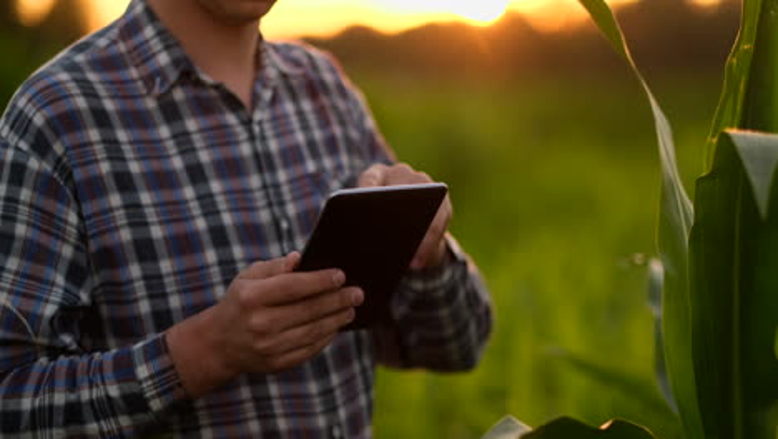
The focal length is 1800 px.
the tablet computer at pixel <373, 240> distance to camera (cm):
186
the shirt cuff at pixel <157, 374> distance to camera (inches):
74
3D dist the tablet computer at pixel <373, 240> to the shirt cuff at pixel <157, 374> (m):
0.27
